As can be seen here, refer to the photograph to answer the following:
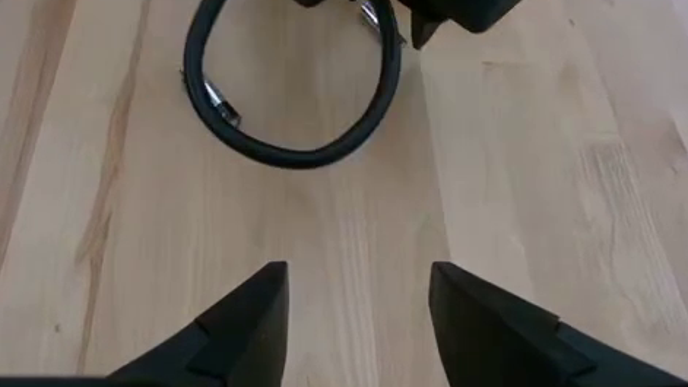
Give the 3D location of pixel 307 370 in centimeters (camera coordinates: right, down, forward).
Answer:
(-1.8, 8.7, 23.0)

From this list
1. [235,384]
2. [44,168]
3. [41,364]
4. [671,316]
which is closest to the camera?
[235,384]

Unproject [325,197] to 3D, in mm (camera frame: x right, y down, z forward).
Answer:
(-11, 3, 275)

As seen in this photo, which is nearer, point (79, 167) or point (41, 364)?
point (41, 364)

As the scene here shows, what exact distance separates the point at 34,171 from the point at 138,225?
67 mm

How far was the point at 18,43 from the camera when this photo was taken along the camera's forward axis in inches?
11.18

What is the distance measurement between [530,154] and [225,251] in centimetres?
20.6

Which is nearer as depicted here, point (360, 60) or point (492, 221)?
point (492, 221)

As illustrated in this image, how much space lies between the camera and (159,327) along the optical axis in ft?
0.74

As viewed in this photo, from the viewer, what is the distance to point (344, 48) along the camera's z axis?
33.0 centimetres

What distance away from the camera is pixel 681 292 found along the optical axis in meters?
0.29

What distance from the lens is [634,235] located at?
0.30 metres

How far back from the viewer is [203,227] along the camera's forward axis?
9.98 inches

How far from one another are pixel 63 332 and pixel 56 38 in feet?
0.61

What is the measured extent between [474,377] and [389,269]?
0.18 meters

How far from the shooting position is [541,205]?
30.1 centimetres

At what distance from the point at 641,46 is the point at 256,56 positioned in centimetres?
30.7

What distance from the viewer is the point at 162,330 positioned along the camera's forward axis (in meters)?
0.23

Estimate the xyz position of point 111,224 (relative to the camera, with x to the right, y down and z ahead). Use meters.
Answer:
(-0.124, 0.016, 0.244)

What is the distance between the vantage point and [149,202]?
0.832 feet

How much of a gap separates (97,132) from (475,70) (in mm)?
254

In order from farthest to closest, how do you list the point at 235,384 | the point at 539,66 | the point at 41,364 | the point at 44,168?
the point at 539,66
the point at 44,168
the point at 41,364
the point at 235,384
